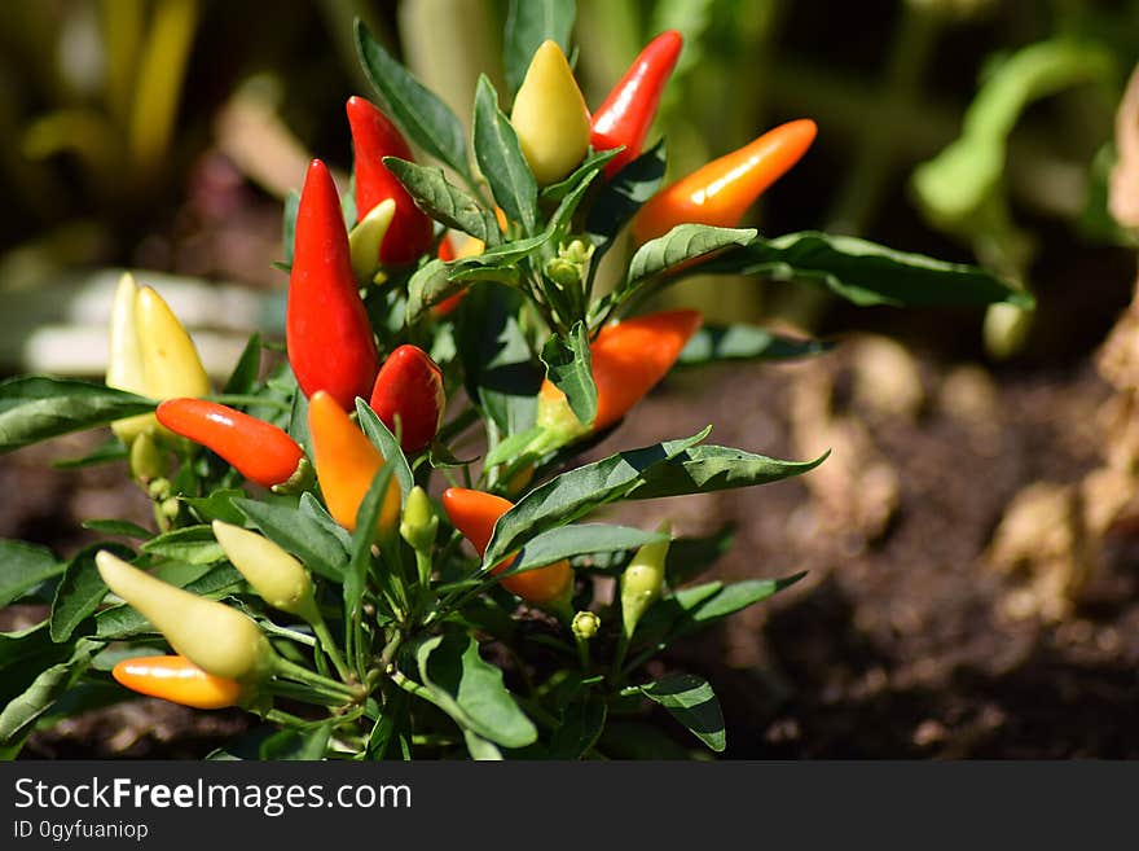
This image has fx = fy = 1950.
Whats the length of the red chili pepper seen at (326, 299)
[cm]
Around 4.0 centimeters long.
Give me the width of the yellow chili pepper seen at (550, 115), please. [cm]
Just about 1.3 centimeters.
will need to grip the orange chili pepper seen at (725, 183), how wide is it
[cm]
1.1 centimeters wide.
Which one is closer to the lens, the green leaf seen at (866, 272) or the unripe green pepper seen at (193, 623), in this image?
The unripe green pepper is nearer.
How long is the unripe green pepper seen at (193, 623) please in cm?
Best guess, 3.1 centimeters.
